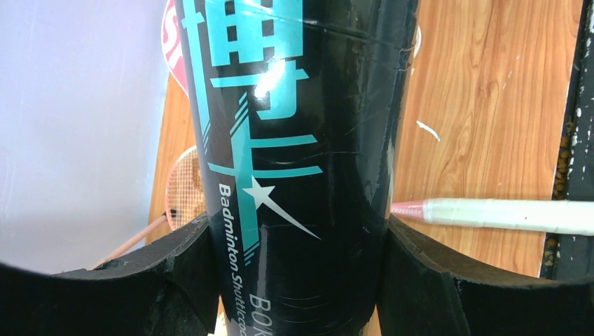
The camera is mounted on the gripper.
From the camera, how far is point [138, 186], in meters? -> 0.69 meters
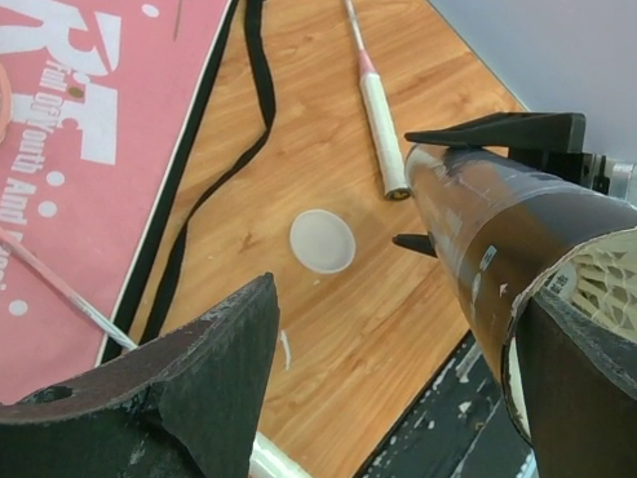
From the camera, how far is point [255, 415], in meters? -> 0.13 meters
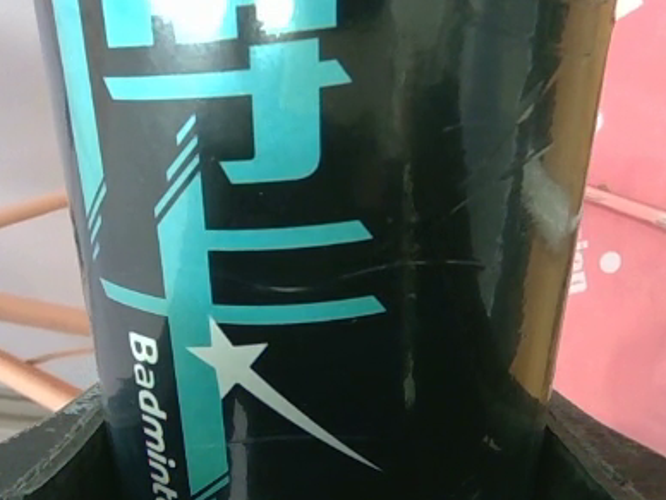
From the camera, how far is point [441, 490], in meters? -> 0.09 meters
